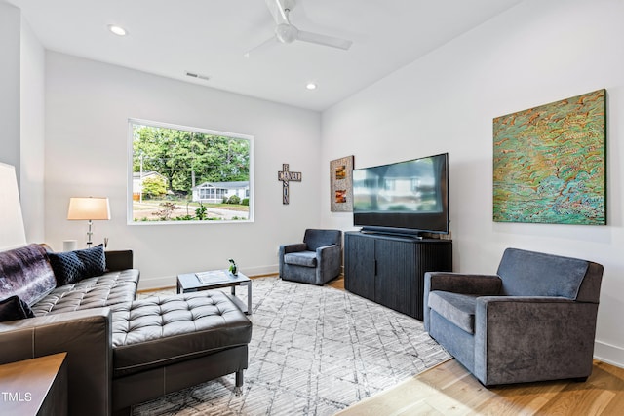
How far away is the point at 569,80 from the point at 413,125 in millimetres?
1551

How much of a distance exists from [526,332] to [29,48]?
5.05 meters

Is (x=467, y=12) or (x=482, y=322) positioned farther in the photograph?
(x=467, y=12)

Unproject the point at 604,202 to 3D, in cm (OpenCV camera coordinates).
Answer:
(212, -4, 204)

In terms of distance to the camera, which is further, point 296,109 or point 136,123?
point 296,109

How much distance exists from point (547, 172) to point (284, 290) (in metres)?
3.14

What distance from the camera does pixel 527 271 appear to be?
2145 mm

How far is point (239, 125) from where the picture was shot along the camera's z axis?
183 inches

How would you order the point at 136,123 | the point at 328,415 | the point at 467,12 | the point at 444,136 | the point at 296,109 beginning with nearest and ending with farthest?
1. the point at 328,415
2. the point at 467,12
3. the point at 444,136
4. the point at 136,123
5. the point at 296,109

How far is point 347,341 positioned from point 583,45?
3.02 metres

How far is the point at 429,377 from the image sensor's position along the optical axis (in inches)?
74.5

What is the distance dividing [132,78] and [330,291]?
3968mm

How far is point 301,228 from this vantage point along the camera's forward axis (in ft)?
17.2

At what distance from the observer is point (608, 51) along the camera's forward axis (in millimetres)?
2068

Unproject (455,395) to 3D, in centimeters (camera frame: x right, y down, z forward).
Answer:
(87, 114, 171)

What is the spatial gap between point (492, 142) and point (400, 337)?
2.05 meters

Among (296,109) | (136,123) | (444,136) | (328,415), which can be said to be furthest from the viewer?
(296,109)

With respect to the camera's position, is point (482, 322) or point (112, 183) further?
point (112, 183)

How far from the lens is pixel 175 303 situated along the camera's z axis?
2057 millimetres

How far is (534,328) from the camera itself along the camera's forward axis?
1761 millimetres

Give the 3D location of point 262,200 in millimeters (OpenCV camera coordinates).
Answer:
(-853, -135, 4871)

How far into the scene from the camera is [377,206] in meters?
3.66

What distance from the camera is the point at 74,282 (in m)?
2.58
